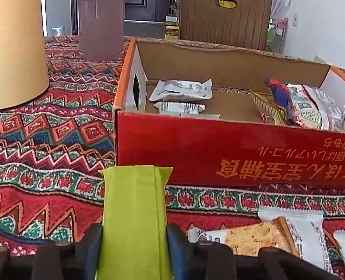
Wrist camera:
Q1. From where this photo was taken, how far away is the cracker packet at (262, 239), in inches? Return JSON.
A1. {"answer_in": 7.5}

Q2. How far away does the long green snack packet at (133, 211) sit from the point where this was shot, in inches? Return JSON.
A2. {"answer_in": 5.6}

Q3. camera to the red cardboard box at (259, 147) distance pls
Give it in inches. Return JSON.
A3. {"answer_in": 9.4}

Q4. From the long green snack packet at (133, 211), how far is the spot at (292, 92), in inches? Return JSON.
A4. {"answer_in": 10.1}

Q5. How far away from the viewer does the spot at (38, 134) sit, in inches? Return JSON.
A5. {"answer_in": 11.9}

